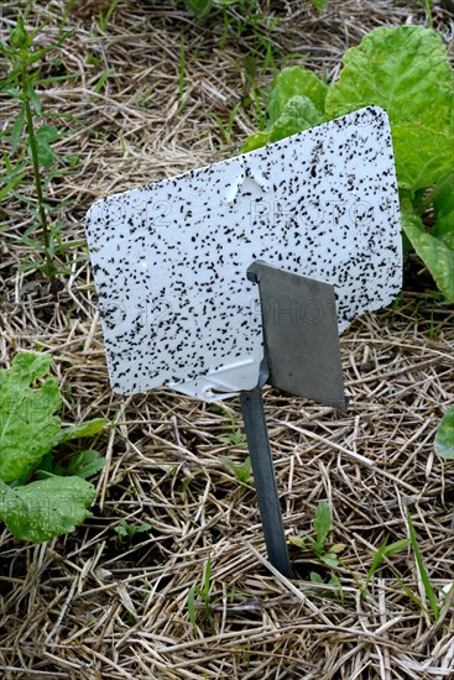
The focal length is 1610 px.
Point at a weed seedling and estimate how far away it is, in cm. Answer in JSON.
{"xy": [203, 597], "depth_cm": 109.3}
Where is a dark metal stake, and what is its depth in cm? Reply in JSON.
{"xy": [265, 480], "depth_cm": 107.5}
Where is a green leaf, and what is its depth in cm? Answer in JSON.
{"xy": [422, 569], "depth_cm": 106.7}
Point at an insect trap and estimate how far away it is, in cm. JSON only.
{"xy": [250, 275], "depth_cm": 101.0}
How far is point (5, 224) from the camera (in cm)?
142.7
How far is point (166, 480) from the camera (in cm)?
120.8
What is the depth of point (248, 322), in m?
1.025
